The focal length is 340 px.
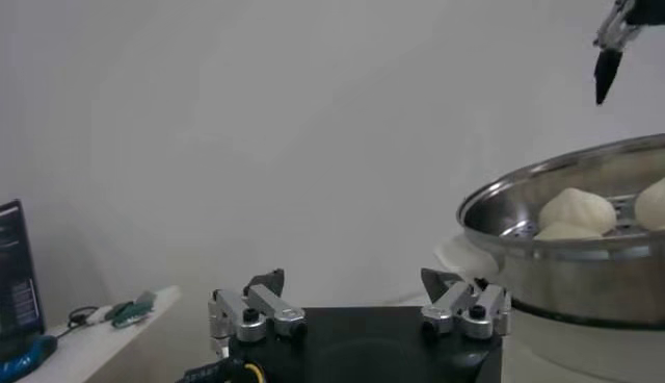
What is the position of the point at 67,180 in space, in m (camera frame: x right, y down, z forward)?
(-0.553, -0.029, 0.695)

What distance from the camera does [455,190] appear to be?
0.660 meters

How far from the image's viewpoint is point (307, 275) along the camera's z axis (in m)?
0.706

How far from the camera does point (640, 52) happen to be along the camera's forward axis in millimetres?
590

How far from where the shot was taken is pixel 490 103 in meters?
0.626

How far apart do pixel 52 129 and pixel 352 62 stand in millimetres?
614

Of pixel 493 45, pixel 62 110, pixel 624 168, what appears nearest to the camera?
pixel 624 168

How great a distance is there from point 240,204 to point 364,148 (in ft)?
0.886

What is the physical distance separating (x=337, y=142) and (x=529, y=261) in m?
0.433

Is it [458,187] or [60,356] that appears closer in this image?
[60,356]

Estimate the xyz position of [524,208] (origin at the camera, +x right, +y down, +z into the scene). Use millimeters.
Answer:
(262, 19, 472)

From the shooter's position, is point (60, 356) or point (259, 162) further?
point (259, 162)

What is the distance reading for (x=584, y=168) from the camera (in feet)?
1.512

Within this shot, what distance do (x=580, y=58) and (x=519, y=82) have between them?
0.110 meters

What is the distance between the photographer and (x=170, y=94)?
2.158 feet

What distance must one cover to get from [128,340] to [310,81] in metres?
0.506

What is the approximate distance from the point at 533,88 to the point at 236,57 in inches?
21.75

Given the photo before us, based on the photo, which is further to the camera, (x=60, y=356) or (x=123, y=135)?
(x=123, y=135)

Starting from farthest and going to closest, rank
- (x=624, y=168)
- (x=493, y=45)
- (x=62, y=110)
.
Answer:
(x=62, y=110), (x=493, y=45), (x=624, y=168)

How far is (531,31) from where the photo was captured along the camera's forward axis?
60.2 centimetres

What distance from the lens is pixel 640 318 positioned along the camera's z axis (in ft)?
0.792

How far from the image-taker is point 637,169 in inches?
16.96

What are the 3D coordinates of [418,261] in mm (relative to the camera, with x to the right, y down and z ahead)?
(167, 135, 691)
